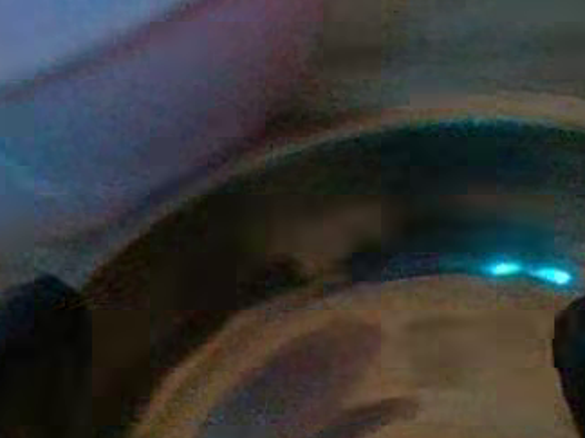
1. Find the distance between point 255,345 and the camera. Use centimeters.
From where the picture was taken, point 255,345 is about 12.6 cm away.
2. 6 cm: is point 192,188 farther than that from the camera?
yes
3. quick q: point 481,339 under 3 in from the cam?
no
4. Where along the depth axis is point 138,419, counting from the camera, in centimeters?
In this image, the depth of point 138,419 is roughly 11.5 cm.
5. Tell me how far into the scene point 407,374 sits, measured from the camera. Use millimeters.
The distance between the lens and point 407,374 is 120 mm.
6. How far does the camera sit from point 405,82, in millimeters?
Looking through the camera, point 405,82 is about 160 mm away.
